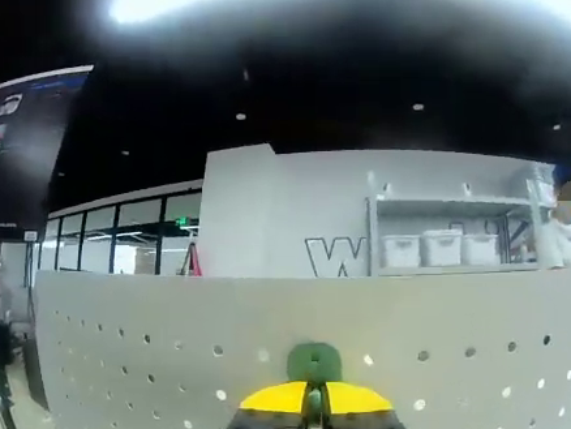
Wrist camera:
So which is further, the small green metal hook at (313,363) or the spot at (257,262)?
the spot at (257,262)
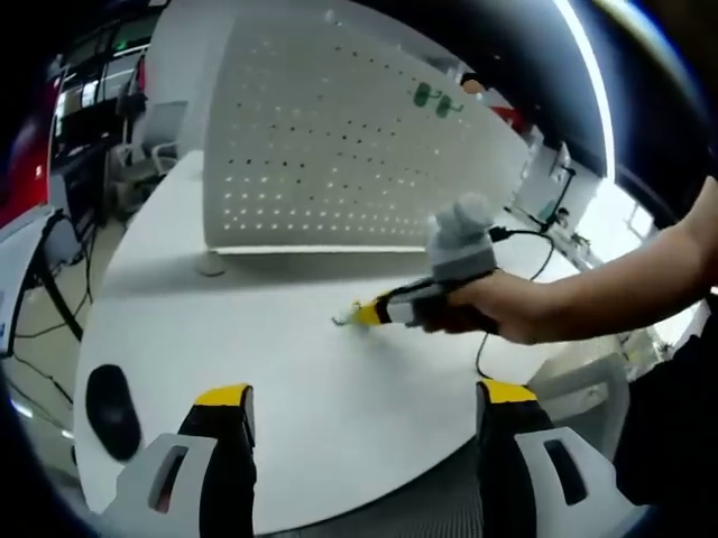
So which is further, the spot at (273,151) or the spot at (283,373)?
the spot at (273,151)
